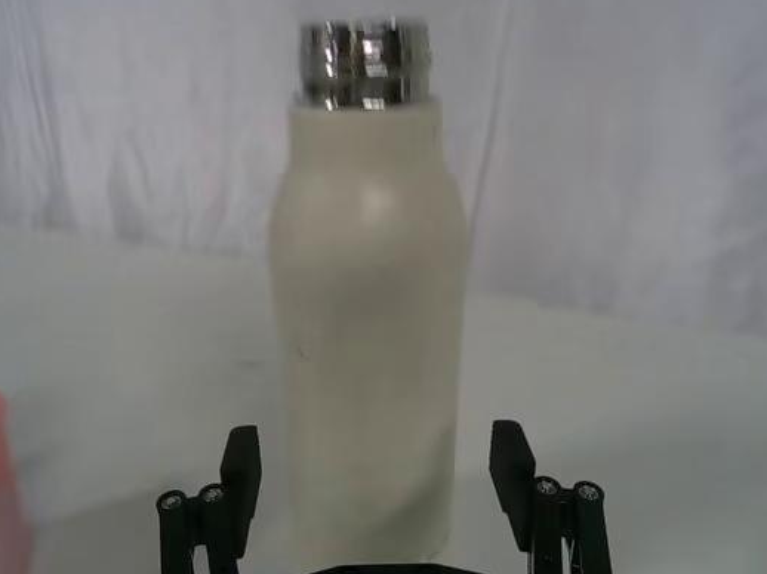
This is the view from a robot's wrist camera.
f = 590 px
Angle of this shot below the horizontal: 26°
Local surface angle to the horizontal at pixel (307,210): 73°
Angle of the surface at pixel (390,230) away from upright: 16°
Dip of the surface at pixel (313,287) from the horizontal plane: 89°
